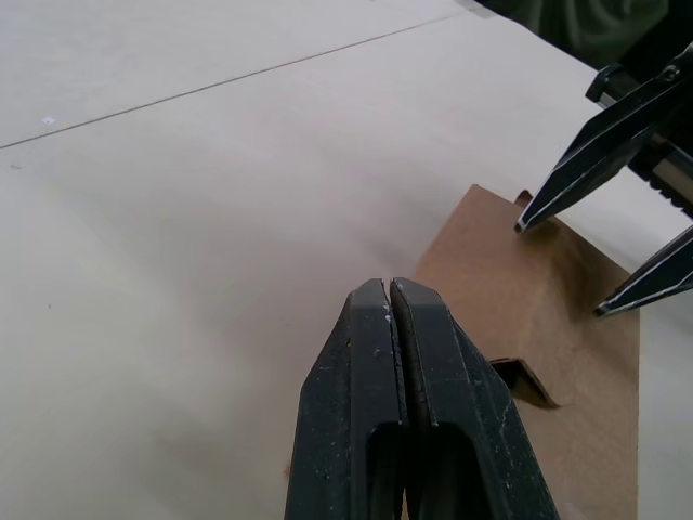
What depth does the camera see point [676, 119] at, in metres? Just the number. 0.141
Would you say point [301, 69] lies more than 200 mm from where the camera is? yes
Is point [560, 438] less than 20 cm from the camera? yes
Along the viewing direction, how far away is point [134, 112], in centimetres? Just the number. 22.4
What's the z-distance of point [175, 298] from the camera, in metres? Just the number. 0.160
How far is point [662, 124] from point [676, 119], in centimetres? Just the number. 0.6
